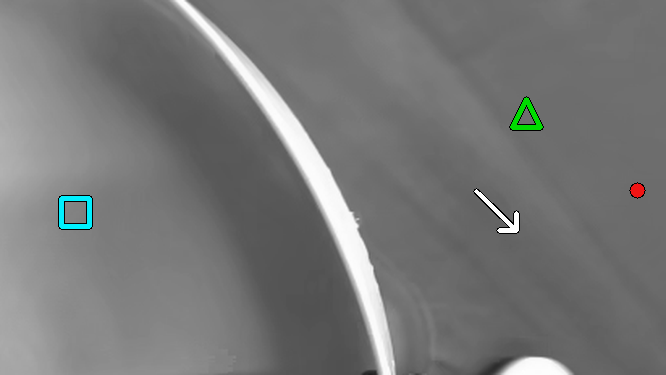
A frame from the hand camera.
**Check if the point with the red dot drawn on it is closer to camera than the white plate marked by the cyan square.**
No

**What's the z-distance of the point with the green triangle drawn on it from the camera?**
Close to 526 mm.

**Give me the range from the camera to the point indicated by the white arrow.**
Around 490 mm.

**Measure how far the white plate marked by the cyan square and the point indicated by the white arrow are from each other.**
About 436 mm.

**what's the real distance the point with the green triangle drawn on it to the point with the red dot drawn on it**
Around 158 mm.

